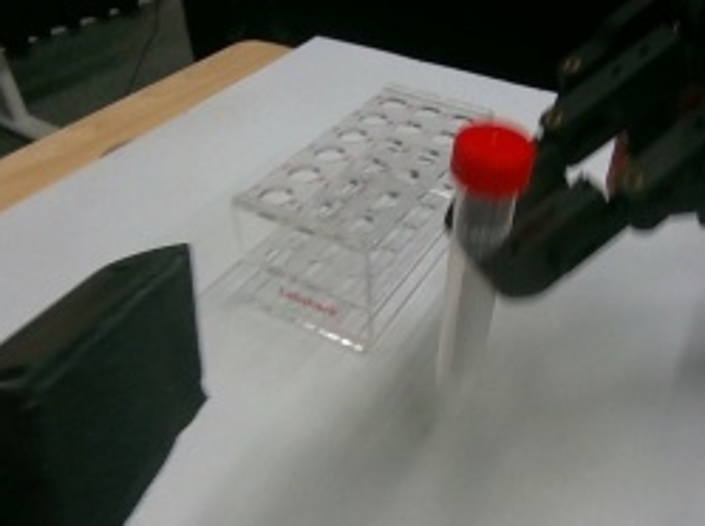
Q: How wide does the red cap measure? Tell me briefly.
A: Roughly 0.020 m.
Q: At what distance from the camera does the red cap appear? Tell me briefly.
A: Roughly 0.160 m.
